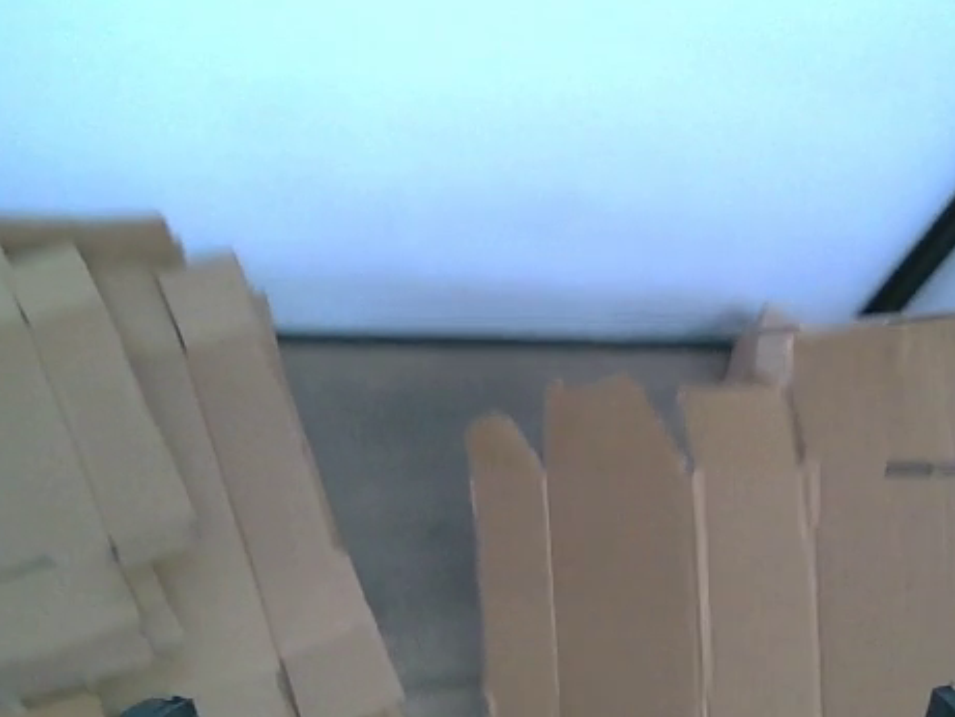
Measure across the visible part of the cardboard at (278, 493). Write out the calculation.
Actual size ~ 5.5 cm
Edges: (235, 508), (318, 480)
Size in pixels = sqrt((318 - 235)**2 + (508 - 480)**2) = 88 px
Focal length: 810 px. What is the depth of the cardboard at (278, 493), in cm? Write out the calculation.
Depth = focal length * actual size / size in pixels = 810 * 5.5 / 88 = 50.6 cm
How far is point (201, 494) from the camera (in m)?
0.53
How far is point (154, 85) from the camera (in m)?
0.48
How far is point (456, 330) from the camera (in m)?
0.75
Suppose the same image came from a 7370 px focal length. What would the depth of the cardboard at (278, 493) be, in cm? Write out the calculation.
Depth = focal length * actual size / size in pixels = 7370 * 5.5 / 88 = 460.6 cm
